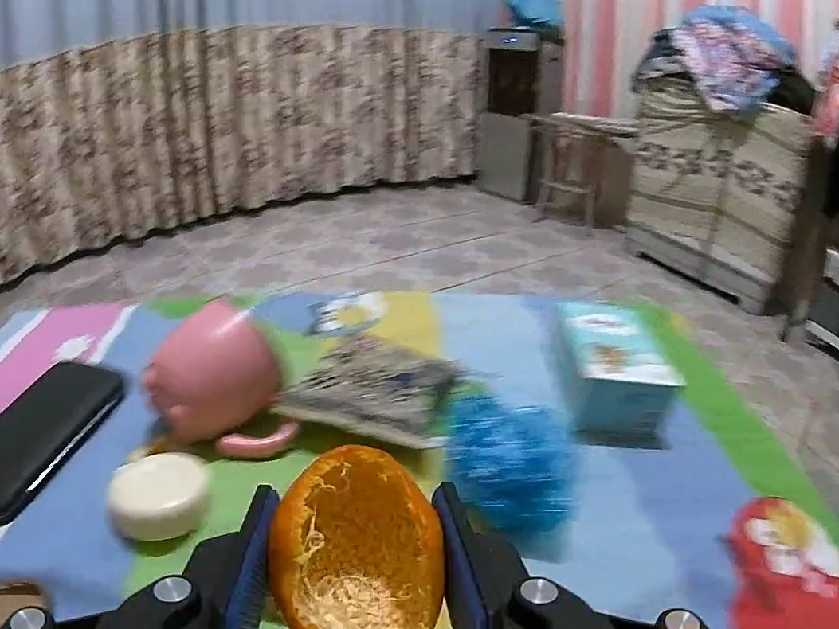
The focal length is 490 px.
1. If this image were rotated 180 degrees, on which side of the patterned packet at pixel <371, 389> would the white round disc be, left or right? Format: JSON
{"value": "right"}
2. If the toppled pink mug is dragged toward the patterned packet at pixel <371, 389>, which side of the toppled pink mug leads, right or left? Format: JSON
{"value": "right"}
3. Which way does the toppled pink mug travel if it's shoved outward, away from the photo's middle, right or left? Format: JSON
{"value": "left"}
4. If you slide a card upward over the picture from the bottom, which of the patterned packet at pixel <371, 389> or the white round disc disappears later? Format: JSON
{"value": "the patterned packet"}
